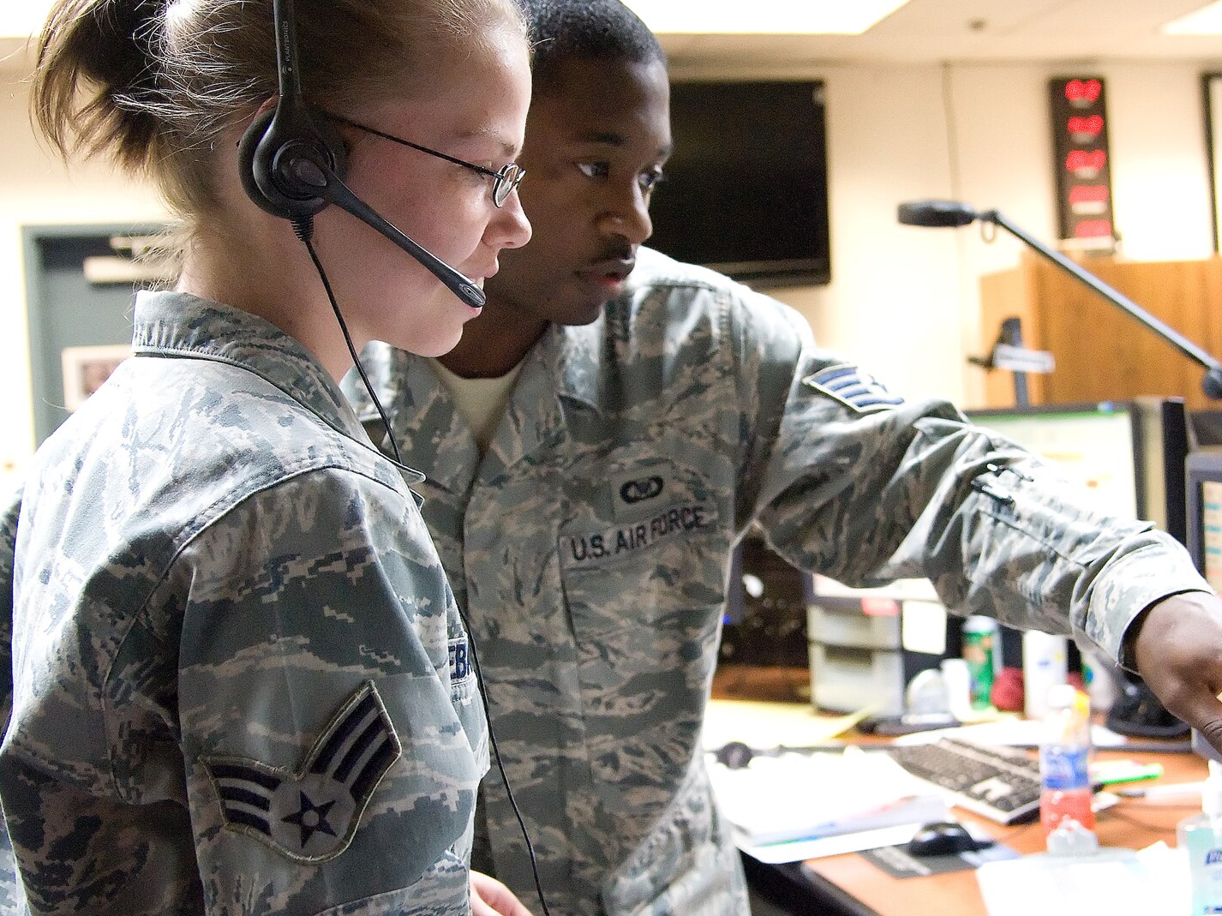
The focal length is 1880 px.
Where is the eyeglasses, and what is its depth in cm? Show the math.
Position in the image: (500, 176)
Opposite edges: (326, 115), (517, 185)
Size in pixels = √((517 − 326)² + (185 − 115)²) = 203 px
Physical size ≈ 13.6 cm
Depth = focal length × physical size / size in pixels = 1880 × 13.6 / 203 = 126.0 cm
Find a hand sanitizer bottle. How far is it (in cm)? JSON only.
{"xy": [1213, 857], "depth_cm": 166.2}
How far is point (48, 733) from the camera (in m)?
1.071
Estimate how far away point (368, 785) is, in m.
1.050
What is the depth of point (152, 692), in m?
1.071
